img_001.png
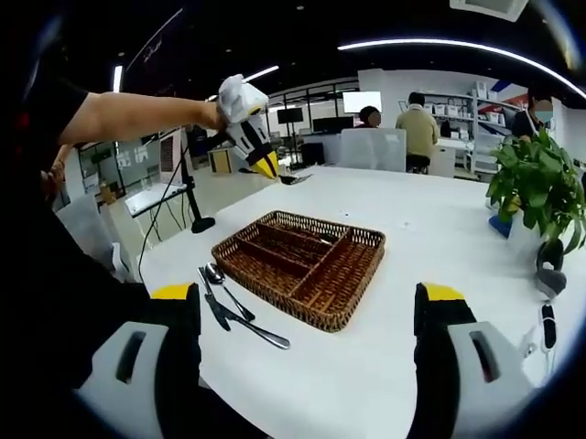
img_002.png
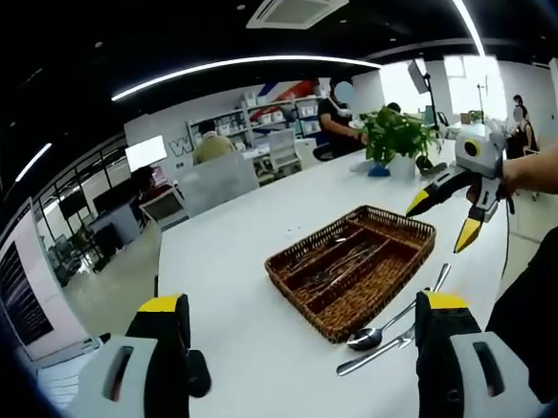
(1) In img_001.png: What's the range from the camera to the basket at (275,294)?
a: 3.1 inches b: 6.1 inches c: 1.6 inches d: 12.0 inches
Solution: d
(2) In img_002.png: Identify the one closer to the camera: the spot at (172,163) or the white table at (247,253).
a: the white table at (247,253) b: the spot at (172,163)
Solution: a
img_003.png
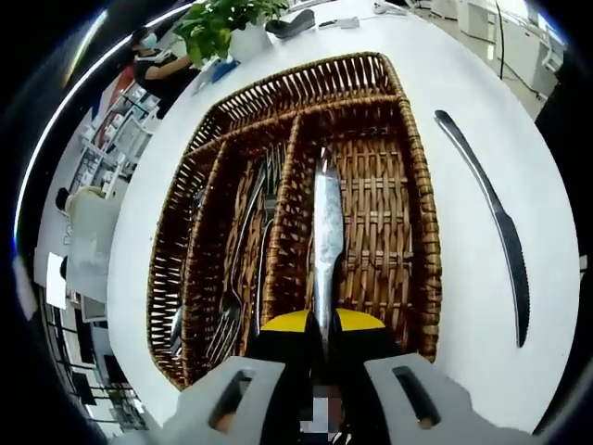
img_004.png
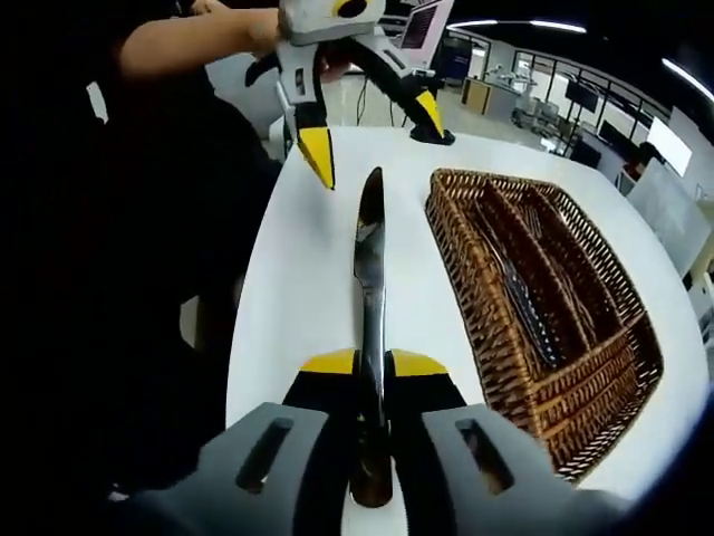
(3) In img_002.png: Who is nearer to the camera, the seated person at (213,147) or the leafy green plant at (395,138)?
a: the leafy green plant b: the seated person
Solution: a
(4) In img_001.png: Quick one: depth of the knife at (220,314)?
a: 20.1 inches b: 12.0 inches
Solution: b
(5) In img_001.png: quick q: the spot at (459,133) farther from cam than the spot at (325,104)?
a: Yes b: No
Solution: b
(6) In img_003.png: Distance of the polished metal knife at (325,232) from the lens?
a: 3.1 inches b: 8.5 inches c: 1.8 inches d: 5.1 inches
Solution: d
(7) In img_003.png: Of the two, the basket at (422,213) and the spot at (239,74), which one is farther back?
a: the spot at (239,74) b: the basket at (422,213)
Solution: a
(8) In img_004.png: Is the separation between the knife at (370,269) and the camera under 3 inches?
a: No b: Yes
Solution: a
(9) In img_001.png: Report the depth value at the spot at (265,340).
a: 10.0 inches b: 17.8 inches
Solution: a
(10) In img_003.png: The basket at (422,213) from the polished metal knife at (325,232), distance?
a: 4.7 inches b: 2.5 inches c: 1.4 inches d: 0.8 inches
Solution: b
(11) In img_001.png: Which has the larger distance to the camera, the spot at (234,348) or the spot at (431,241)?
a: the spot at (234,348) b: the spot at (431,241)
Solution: b
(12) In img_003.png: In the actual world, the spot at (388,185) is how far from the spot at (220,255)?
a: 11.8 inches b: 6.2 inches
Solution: b
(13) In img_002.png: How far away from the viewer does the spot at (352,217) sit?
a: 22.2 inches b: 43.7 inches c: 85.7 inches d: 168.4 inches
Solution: a
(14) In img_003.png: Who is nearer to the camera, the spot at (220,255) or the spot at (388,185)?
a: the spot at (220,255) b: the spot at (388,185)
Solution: b
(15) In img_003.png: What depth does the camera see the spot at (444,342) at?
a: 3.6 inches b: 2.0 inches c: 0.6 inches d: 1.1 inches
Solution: a
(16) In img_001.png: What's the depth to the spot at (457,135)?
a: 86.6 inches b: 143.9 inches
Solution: b
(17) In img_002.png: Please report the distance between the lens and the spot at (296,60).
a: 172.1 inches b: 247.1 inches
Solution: a
